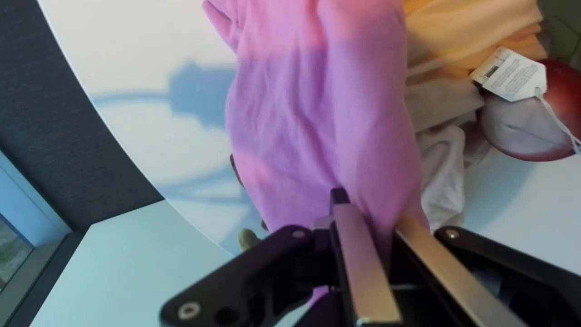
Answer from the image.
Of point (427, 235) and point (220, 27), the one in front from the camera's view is point (427, 235).
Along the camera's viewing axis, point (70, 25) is 0.233 metres out.
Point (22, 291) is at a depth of 1.233 metres.
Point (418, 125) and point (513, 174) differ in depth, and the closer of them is point (418, 125).
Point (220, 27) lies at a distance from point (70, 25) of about 0.106 metres.
